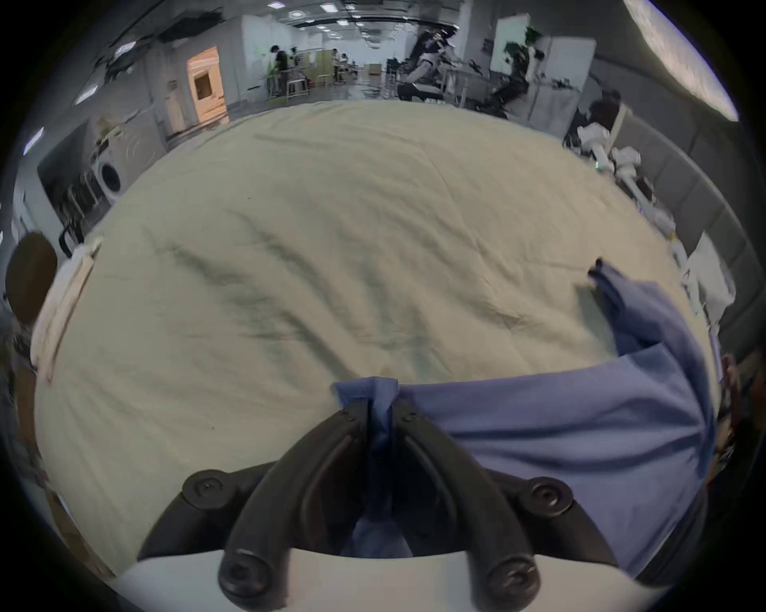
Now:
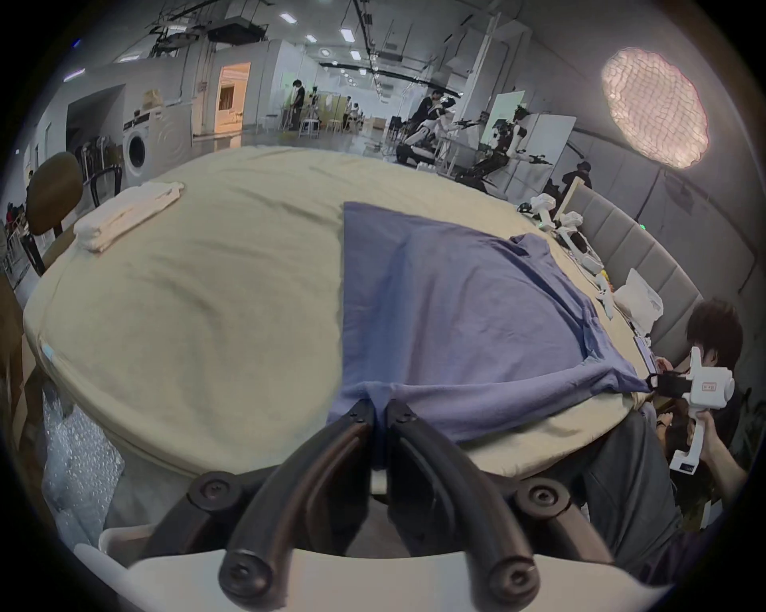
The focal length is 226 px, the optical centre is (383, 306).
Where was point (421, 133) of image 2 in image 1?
[423, 67]
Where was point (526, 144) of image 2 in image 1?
[544, 68]
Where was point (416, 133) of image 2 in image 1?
[417, 69]
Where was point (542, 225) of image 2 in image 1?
[598, 166]
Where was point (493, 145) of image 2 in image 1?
[507, 71]
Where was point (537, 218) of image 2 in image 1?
[590, 155]
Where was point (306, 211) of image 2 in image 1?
[192, 247]
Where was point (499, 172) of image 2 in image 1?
[518, 100]
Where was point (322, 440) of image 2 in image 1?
on the gripper
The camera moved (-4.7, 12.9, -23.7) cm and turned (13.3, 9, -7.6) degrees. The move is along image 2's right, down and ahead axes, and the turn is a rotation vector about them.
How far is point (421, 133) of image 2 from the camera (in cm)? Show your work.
In image 1: (423, 67)
Lens distortion: too large to triangulate
Estimated depth ≈ 311.9 cm
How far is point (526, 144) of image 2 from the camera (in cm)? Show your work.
In image 1: (544, 68)
Lens distortion: too large to triangulate
Estimated depth ≈ 243.6 cm
